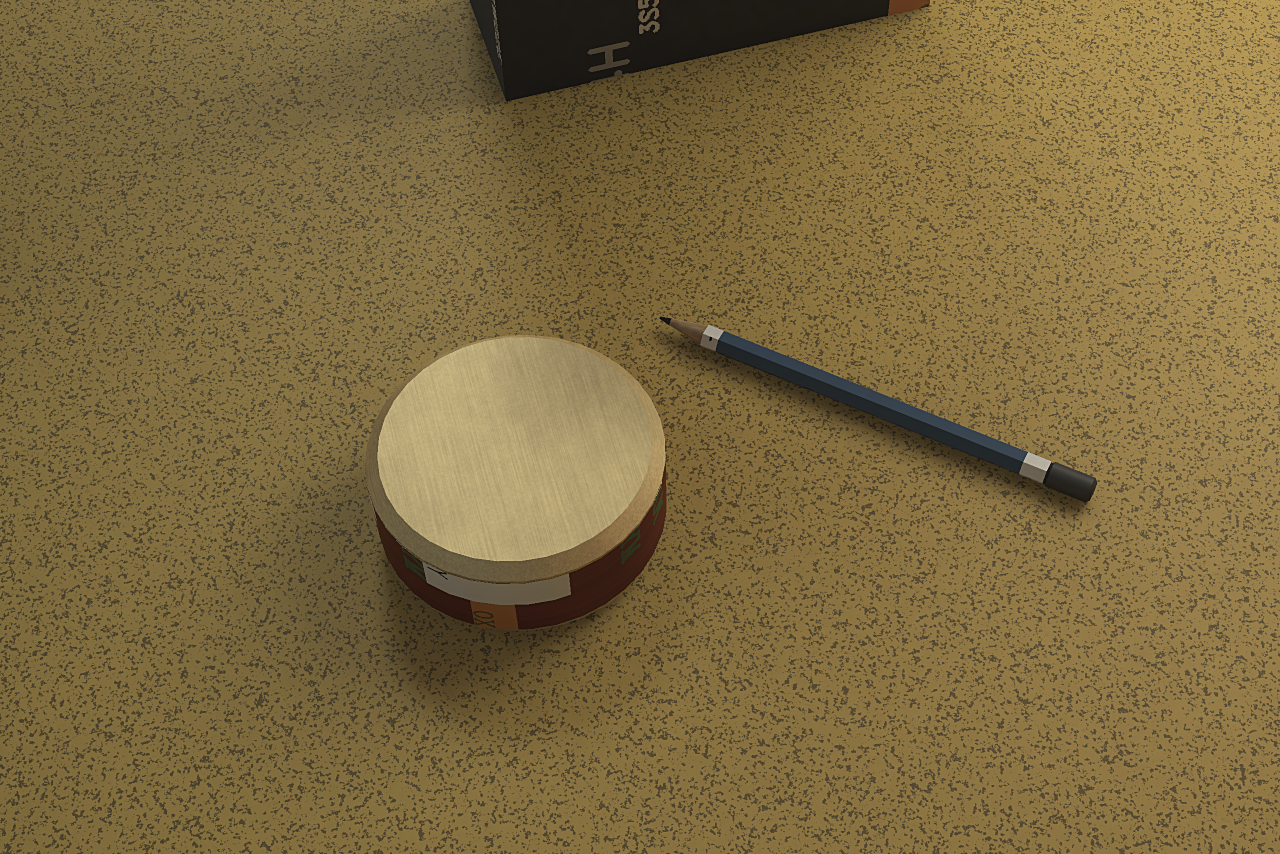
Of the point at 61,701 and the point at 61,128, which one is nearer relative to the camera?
the point at 61,701

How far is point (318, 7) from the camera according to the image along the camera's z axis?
2.215 feet

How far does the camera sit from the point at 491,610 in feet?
1.664

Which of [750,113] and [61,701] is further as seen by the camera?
[750,113]

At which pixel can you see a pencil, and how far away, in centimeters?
[891, 410], 55.4 centimeters

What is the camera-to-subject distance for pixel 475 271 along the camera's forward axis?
599 millimetres

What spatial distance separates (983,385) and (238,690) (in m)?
0.241

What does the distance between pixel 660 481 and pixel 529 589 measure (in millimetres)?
48

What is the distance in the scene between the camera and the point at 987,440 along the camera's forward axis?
1.792 feet

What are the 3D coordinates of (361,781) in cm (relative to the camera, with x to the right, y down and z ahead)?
(-7.5, 9.6, 49.4)

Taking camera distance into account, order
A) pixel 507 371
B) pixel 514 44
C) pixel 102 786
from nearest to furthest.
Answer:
pixel 102 786 < pixel 507 371 < pixel 514 44

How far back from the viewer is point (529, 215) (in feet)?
2.010

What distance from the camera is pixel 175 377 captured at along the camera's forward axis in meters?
0.576

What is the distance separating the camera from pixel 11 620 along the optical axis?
0.526 m

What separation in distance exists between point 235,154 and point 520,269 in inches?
4.49

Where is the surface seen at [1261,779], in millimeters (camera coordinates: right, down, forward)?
(166, 94, 489)

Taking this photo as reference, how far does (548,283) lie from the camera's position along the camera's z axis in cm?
59.5

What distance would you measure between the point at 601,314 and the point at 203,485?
13.5cm
